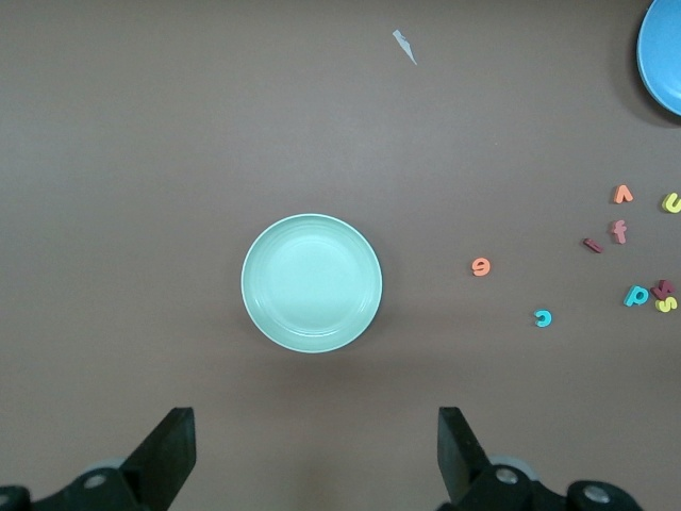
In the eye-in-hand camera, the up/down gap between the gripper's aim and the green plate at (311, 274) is 0.5 cm up.
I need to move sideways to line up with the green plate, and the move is 3.7 cm left.
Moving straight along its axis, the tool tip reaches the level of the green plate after 43.1 cm.
